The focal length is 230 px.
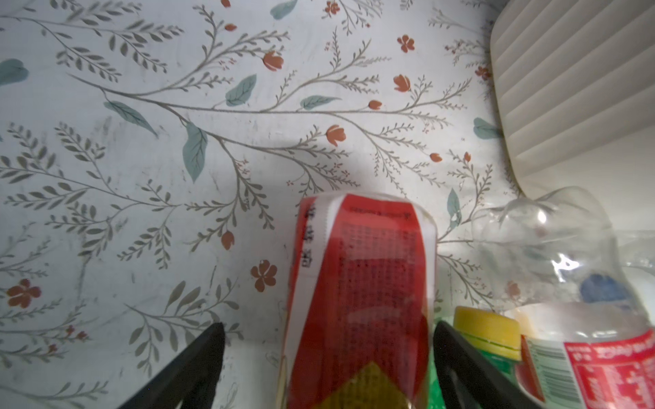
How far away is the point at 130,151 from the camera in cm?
14.9

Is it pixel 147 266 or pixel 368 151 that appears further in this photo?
pixel 368 151

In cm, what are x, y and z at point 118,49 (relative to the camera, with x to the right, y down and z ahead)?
(-14.9, -10.3, 16.3)

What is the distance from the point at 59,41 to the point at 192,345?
0.219 m

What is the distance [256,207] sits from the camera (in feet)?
0.500

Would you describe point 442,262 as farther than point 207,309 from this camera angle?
Yes

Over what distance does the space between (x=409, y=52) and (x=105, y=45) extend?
0.759 ft

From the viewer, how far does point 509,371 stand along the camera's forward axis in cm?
10.9

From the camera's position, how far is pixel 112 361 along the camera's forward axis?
124 mm

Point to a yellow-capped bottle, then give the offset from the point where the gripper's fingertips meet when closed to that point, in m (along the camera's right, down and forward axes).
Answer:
(485, 329), offset (0.079, 0.007, 0.019)

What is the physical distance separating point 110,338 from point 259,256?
88mm

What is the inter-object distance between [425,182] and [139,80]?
21.6cm

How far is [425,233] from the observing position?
0.090 m

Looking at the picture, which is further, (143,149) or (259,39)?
(259,39)

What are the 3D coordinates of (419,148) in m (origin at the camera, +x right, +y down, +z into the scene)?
(0.071, -0.041, 0.180)

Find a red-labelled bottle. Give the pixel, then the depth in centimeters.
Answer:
[362,283], 8.2 centimeters

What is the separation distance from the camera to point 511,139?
179mm

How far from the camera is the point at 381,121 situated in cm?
18.0

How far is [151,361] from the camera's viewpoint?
127 mm
